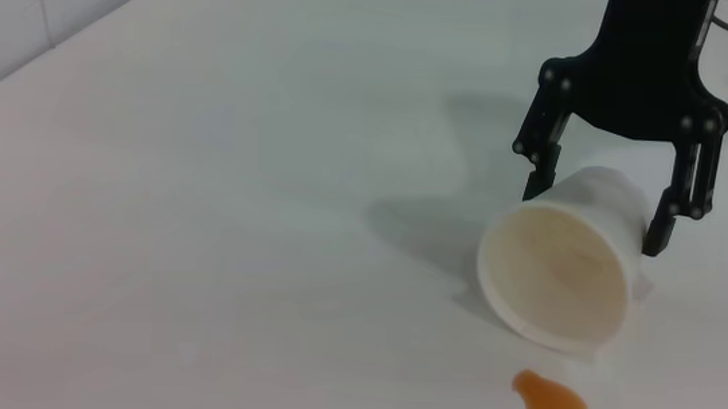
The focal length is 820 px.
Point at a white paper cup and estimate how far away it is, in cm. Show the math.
Pixel: (559, 259)
Edges: (484, 234), (638, 273)
Size in pixels = sqrt((638 - 484)**2 + (273 - 234)**2) = 159 px
Actual size ~ 7.4 cm
Distance = focal length * actual size / size in pixels = 820 * 7.4 / 159 = 38.2 cm
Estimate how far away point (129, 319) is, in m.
0.380
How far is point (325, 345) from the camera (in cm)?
37.5
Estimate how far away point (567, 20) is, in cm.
73.7
